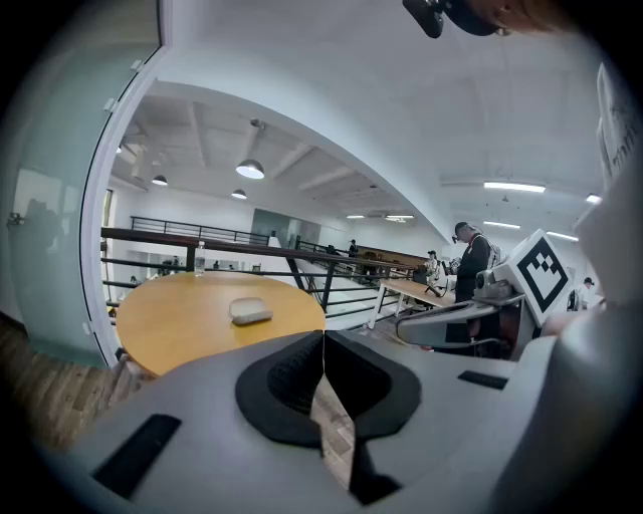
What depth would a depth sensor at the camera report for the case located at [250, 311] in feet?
about 1.8ft
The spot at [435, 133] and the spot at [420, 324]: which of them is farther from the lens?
the spot at [435, 133]
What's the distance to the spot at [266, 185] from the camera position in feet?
about 19.5ft
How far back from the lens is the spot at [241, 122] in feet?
about 8.7ft
